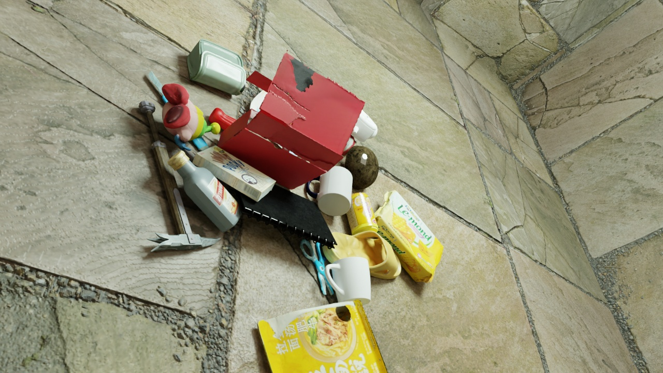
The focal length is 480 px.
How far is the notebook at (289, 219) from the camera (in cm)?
100.2
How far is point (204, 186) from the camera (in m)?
0.85
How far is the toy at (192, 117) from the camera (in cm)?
93.2
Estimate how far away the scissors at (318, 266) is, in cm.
103.8
